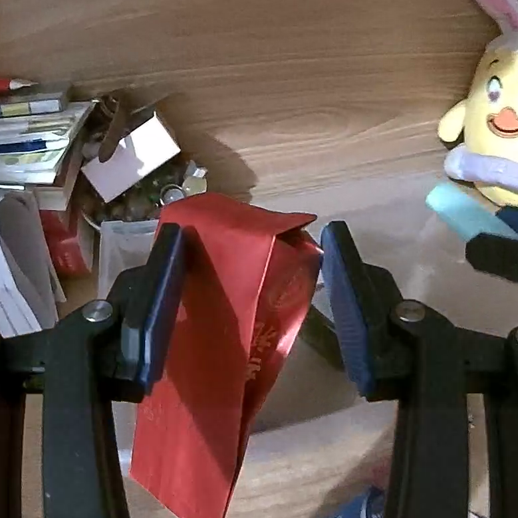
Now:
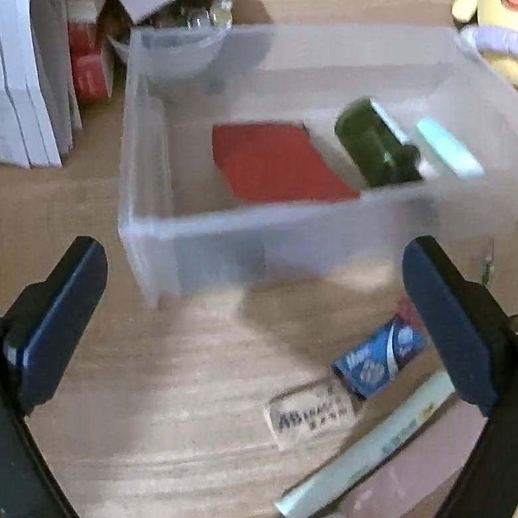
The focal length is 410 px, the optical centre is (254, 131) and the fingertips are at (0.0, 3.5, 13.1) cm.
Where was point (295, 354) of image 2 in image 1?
out of view
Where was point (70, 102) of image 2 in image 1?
[52, 281]
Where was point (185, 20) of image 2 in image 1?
[158, 193]
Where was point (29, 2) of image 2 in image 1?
out of view
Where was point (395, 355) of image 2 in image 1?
out of view
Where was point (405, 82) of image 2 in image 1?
[388, 234]
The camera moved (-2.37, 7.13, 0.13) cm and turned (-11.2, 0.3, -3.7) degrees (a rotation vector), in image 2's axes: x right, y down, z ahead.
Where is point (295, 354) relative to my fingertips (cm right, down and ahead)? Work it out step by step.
Same point in image 1: out of view, so can't triangulate
Depth ≈ 18.6 cm
Right of the camera ≈ 2.1 cm
Down from the camera ≈ 11.4 cm
Offset = (right, down, depth) − fingertips = (2.1, 11.4, 18.6) − (0.0, 3.5, 13.1) = (2.1, 7.9, 5.5) cm
Would the fingertips close on that exact spot? no
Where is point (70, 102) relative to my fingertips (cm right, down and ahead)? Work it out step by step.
Same point in image 1: (52, 281)
Lens distortion: too large to triangulate
Depth ≈ 28.7 cm
Right of the camera ≈ -13.9 cm
Down from the camera ≈ -2.2 cm
Offset = (right, down, depth) − fingertips = (-13.9, -2.2, 28.7) − (0.0, 3.5, 13.1) = (-13.9, -5.7, 15.6) cm
Would the fingertips close on that exact spot? no
